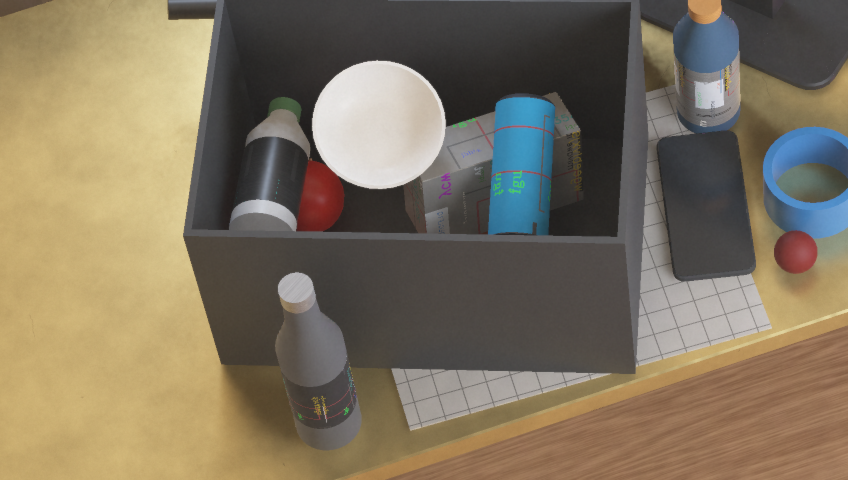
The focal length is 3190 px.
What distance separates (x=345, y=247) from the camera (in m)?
2.73

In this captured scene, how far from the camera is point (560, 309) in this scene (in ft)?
9.16

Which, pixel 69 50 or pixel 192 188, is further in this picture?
pixel 69 50

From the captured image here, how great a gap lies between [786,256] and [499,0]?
0.35m

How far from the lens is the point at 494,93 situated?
2966 millimetres

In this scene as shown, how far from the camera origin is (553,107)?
9.297ft

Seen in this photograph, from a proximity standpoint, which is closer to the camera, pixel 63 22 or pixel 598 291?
pixel 598 291

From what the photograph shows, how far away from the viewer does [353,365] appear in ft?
9.54

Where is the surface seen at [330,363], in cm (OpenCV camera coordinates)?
(-8.1, 10.7, 275.4)

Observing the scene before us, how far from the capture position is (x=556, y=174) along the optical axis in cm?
288.0

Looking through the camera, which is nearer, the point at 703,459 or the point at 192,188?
the point at 192,188

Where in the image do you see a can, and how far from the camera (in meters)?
(522, 165), 2.801 meters

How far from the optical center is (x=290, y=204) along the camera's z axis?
286.2 cm

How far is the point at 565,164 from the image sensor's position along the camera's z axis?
2.88 m

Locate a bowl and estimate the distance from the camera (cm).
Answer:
(378, 124), 285.0 cm

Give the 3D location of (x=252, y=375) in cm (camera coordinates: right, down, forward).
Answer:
(-15.7, 12.4, 291.9)

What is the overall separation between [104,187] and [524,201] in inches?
18.44

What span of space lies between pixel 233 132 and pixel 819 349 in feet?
3.80

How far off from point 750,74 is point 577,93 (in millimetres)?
193
